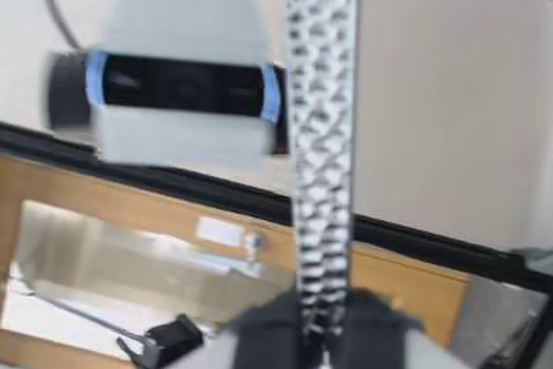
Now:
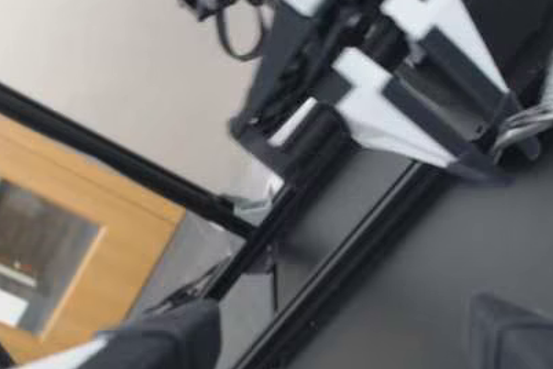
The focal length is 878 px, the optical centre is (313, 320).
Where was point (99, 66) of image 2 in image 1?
[355, 148]
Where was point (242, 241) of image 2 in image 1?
[544, 296]
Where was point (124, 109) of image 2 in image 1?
[388, 185]
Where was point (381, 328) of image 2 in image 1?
out of view
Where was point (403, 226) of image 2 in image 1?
out of view
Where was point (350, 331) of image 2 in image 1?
out of view
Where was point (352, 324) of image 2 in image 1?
out of view
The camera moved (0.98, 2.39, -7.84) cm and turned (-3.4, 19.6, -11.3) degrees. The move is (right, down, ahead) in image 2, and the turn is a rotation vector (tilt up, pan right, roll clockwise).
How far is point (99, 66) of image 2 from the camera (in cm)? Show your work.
In image 1: (355, 148)
Lens distortion: small
With the camera's turn undone = (355, 148) rotated by (3.4, -19.6, 11.3) degrees = (88, 67)
Disparity in x = 88 − 99 = -11 px
Pixels from centre = 88 − 313 = -225 px
Depth = (focal length × move right − pixels from centre × move ahead) ÷ disparity = (878 × 0.98 − (-225) × (-7.84)) ÷ (-11) = (860.44 − 1764) ÷ (-11) = -903.56 ÷ (-11) = 82.1 cm
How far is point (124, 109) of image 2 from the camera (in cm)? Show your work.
In image 1: (388, 185)
Lens distortion: small
With the camera's turn undone = (388, 185) rotated by (3.4, -19.6, 11.3) degrees = (115, 114)
Disparity in x = 115 − 124 = -9 px, too small to triangulate
Estimated depth ≈ 83.8 cm
